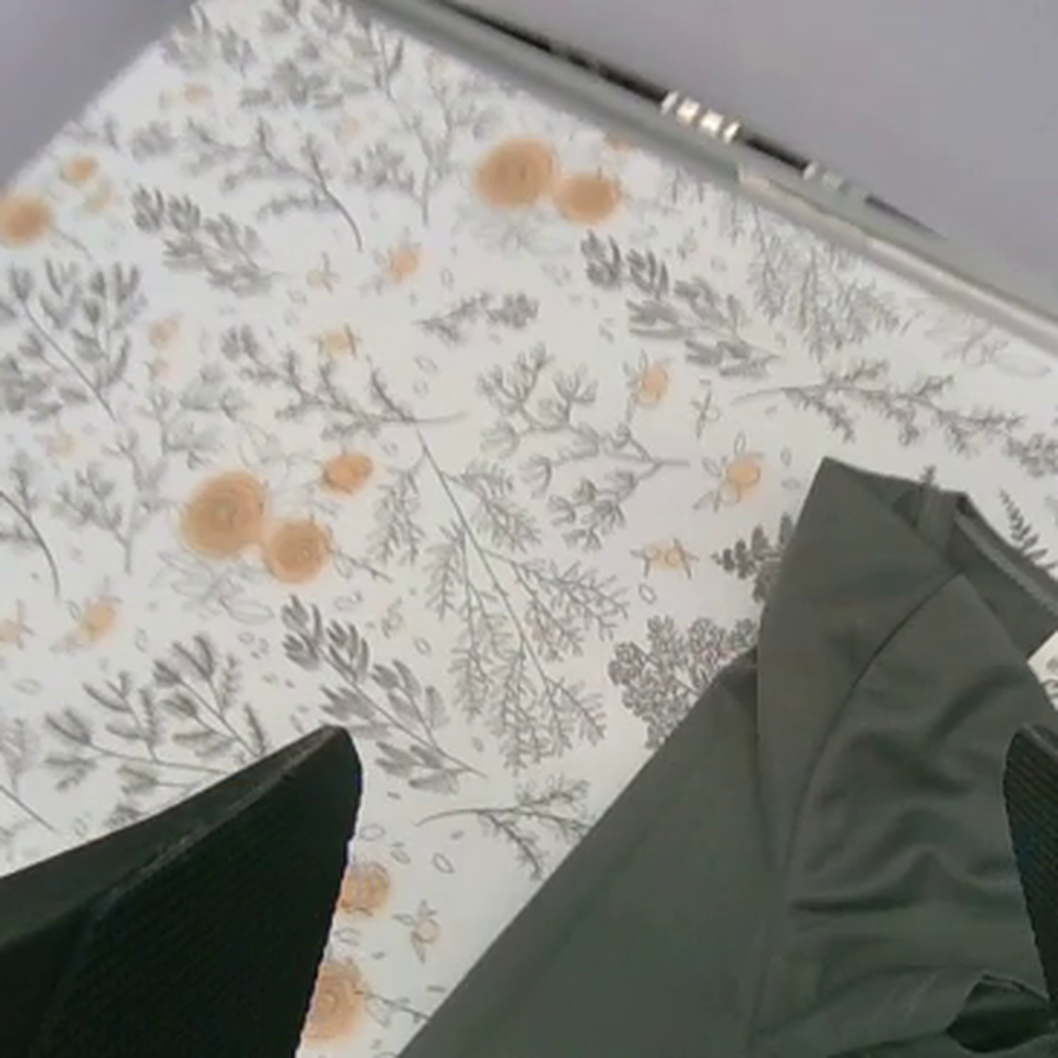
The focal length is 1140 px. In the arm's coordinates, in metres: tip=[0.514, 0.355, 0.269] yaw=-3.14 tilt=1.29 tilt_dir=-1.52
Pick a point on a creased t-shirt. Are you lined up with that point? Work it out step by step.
Creased t-shirt: at (755, 1050)
Going straight down, the gripper lands at: (810, 968)
Error right in the image ≈ -0.019 m
Error up in the image ≈ -0.025 m
Image right, in the arm's axes = (cos(yaw), sin(yaw)) = (cos(-3.14), sin(-3.14)) = (-1.000, -0.002)
Image up, in the arm's axes = (-sin(yaw), cos(yaw)) = (0.002, -1.000)
Move = error right * image right + error up * image up = -0.019 * (-1.000, -0.002) + (-0.025) * (0.002, -1.000) = (0.019, 0.025) m
Target = tip + move = (0.514, 0.355) + (0.019, 0.025) = (0.533, 0.380) m
Length of the move = sqrt(0.019^2 + 0.025^2) = 0.031 m
Lined up (within 0.02 m)? 0.031 >= 0.02, so no
